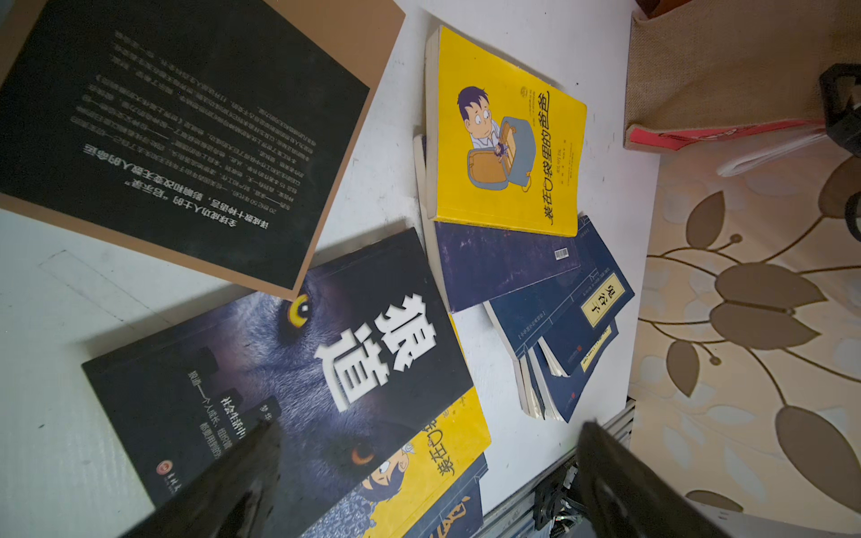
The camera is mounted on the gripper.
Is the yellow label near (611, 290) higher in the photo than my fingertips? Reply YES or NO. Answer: YES
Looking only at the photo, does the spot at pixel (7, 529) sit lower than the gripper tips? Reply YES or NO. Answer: YES
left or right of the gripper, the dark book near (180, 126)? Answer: left
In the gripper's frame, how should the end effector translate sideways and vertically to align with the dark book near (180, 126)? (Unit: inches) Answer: 5.1 to the left, then 3.1 up
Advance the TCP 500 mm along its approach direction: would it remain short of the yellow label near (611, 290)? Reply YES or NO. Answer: NO
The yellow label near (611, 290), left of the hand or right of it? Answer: right
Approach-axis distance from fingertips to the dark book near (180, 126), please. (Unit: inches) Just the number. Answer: 4.3
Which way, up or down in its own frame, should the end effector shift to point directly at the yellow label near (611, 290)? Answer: down
